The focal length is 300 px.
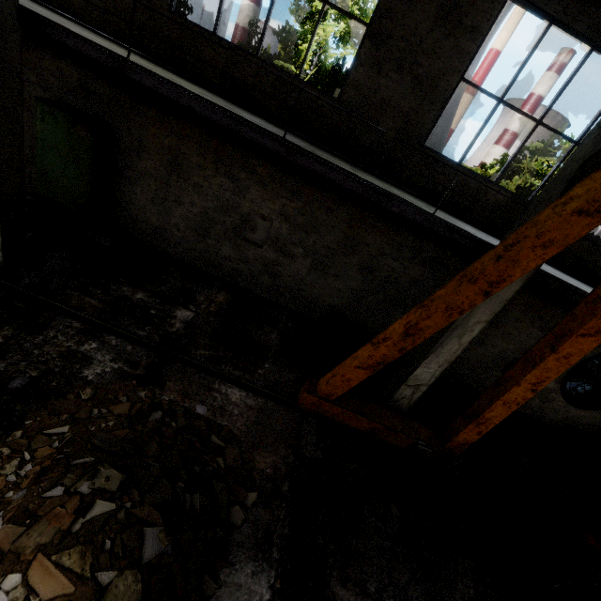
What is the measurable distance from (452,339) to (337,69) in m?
12.5

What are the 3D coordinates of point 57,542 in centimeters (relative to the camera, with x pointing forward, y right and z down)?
(260, -210, 209)

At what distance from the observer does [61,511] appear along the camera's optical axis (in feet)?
9.12

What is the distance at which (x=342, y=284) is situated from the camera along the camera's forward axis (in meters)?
8.11

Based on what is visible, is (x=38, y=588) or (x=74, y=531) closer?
(x=38, y=588)

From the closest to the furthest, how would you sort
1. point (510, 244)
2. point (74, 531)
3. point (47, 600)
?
1. point (47, 600)
2. point (74, 531)
3. point (510, 244)

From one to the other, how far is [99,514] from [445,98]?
8350mm

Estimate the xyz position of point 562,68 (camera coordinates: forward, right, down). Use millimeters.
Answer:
(62094, 54235, -48026)

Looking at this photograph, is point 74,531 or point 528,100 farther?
point 528,100

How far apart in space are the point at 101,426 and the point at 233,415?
1.87 m

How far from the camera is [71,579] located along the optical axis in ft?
8.01

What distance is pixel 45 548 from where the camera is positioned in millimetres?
2545

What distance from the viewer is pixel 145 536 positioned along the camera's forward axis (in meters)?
2.88

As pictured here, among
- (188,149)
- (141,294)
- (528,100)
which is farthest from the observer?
(528,100)

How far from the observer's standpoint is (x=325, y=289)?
27.0ft

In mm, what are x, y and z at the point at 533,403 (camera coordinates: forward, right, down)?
(9211, 7153, 3152)

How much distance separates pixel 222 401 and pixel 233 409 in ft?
0.81

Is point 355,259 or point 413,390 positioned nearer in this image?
point 413,390

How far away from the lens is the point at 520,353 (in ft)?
27.8

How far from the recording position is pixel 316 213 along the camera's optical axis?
733 centimetres

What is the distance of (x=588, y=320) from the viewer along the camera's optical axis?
11.4 ft

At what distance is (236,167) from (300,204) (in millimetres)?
1707

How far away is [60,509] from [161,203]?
6.70m
